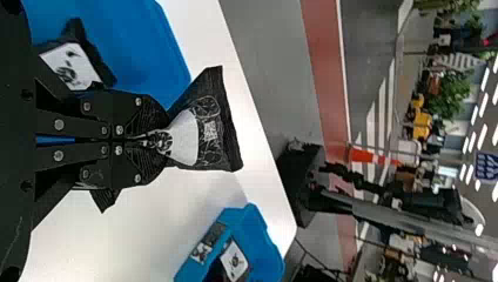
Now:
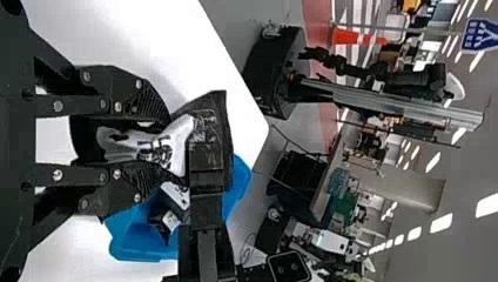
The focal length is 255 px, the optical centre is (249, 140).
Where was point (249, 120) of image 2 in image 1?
[282, 218]
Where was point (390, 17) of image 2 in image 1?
[402, 142]
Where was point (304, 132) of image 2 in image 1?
[322, 245]
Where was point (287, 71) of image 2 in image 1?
[308, 181]
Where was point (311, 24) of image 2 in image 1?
[330, 142]
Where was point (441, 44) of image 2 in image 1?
[456, 171]
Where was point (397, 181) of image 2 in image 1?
out of view
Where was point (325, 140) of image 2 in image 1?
[344, 258]
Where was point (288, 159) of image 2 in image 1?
[304, 274]
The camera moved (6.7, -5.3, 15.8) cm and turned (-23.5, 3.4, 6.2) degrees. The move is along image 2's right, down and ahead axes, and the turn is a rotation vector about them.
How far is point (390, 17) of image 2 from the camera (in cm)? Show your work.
In image 1: (402, 142)
Lens distortion: small
Without the rotation = (402, 142) rotated by (23.5, -3.4, -6.2) degrees = (389, 16)
Disparity in x = 389 - 390 = -1 px, too small to triangulate
Estimated depth ≈ 730.8 cm
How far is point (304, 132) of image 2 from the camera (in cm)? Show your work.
In image 1: (322, 245)
Lens distortion: small
Without the rotation = (322, 245) rotated by (23.5, -3.4, -6.2) degrees = (306, 128)
Disparity in y = 128 - 132 = -4 px, too small to triangulate
Estimated depth ≈ 398.2 cm
